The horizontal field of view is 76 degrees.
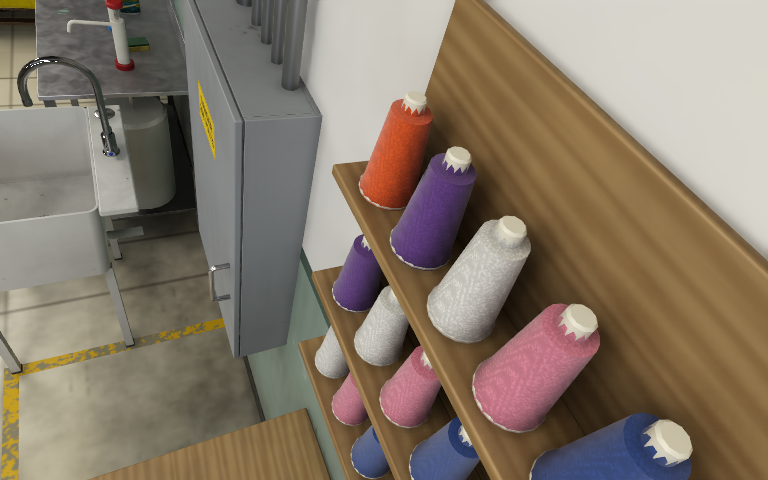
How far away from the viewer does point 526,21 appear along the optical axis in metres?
0.385

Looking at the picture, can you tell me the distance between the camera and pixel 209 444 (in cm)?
114.8

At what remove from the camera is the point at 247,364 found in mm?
2120

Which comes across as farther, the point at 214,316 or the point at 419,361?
the point at 214,316

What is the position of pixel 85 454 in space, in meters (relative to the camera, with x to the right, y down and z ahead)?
(-1.119, 0.804, 1.828)

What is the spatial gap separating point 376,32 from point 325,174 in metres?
0.302

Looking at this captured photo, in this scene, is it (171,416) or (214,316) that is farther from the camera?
(214,316)

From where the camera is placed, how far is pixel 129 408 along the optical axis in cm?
196.8

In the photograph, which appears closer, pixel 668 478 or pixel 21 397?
pixel 668 478

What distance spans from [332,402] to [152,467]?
62.2 centimetres

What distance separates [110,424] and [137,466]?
1005 mm

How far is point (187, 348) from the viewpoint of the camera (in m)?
2.188

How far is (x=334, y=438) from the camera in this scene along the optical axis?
709 mm

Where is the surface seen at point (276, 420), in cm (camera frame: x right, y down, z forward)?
(-26.9, 45.1, 121.9)

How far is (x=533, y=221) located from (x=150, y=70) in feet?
6.934

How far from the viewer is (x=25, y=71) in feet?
4.550

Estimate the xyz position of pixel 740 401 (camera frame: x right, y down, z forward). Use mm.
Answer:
(198, 90, 271)

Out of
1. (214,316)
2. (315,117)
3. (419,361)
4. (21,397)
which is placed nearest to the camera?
(419,361)

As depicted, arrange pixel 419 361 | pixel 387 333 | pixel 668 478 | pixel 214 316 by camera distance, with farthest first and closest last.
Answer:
pixel 214 316
pixel 387 333
pixel 419 361
pixel 668 478

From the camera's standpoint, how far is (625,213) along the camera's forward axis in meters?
0.315

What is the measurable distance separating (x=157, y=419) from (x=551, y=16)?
2.106 meters

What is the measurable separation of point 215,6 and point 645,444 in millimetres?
1038

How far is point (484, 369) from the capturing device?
37.6cm
